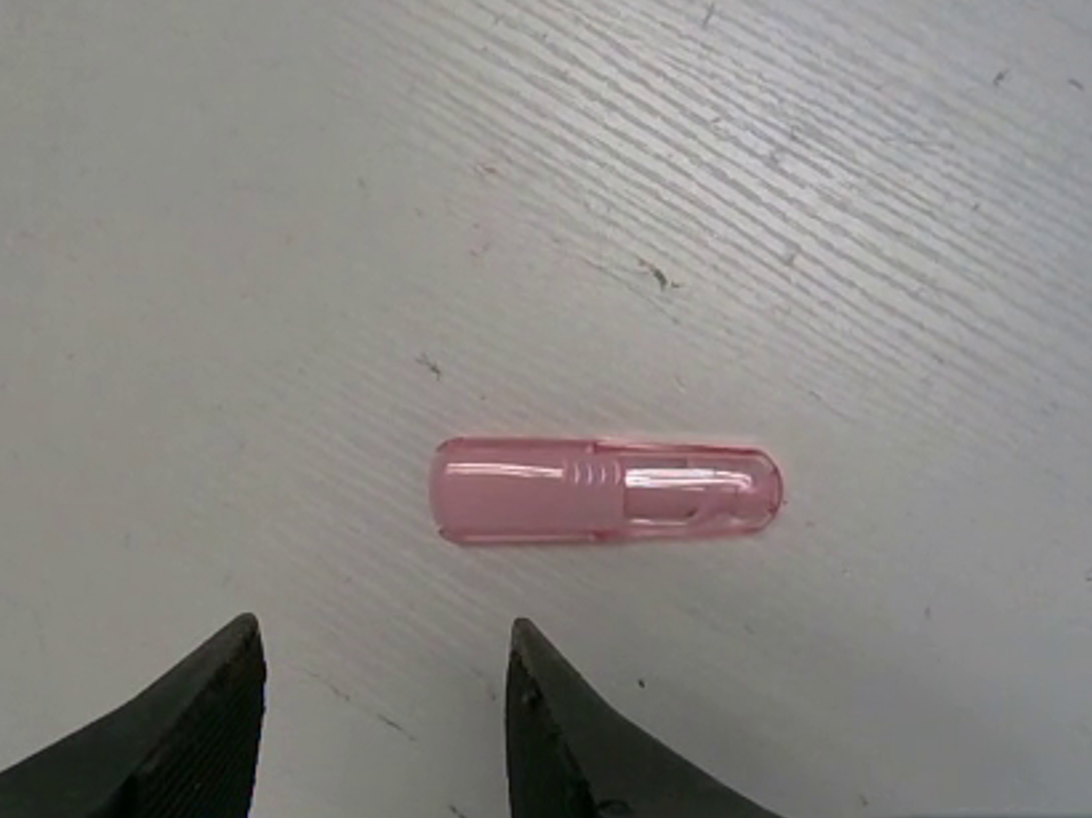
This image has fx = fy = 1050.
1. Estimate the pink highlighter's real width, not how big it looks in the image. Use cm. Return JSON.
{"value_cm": 2.4}
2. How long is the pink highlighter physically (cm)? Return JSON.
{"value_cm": 8.5}
